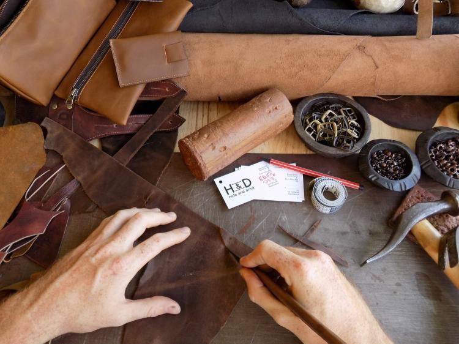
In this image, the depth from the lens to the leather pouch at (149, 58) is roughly 77.9 centimetres.
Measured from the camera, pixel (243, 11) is 83.7 centimetres away.
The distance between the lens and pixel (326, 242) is 75.3 centimetres.
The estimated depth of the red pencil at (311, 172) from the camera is 79.7 centimetres.
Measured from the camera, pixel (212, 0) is 84.3 centimetres away.
